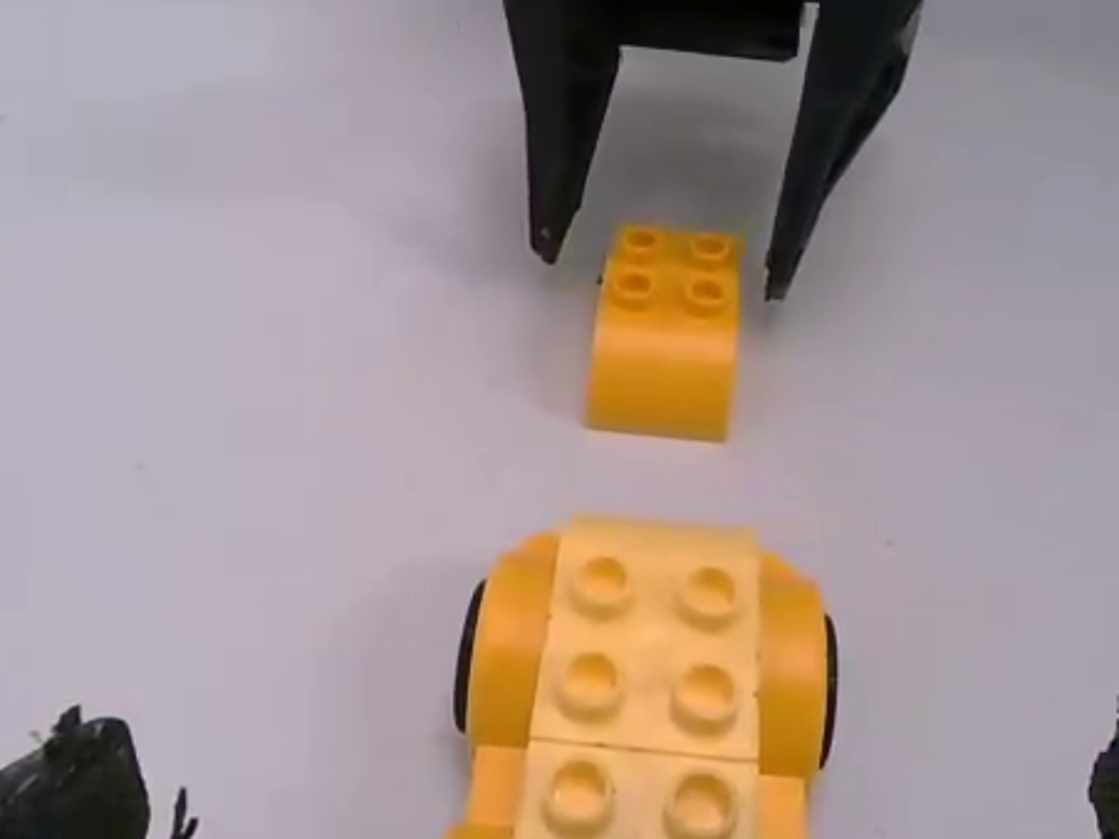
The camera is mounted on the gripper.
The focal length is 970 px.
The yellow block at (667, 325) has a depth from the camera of 21.3 cm.
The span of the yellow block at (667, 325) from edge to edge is 3.0 cm.
